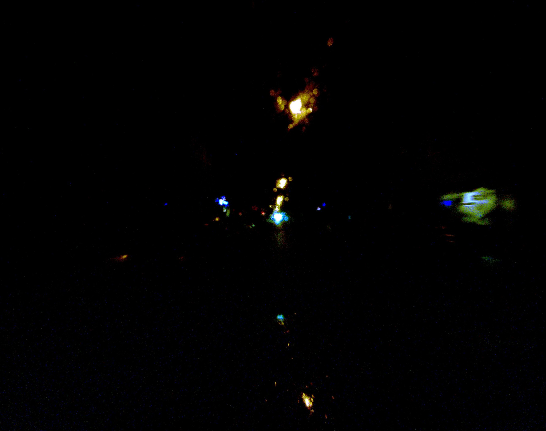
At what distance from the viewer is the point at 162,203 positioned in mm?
9636

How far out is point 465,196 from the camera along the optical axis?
1086cm

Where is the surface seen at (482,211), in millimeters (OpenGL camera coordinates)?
(9451, 275, -8688)

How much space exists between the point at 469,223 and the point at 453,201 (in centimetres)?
140

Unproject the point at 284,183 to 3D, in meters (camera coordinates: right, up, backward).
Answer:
(2.07, 7.13, -39.63)

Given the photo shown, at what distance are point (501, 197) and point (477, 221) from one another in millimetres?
1286

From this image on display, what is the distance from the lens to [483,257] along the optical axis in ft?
14.1

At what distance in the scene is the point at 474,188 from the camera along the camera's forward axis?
8.90 metres

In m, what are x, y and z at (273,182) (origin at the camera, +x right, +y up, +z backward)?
(-0.18, 8.02, -43.50)

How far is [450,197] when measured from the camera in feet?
35.7

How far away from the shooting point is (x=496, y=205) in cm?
812

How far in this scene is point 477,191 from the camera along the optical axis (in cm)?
899

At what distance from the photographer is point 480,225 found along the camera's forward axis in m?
8.77

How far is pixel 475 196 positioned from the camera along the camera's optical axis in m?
10.8
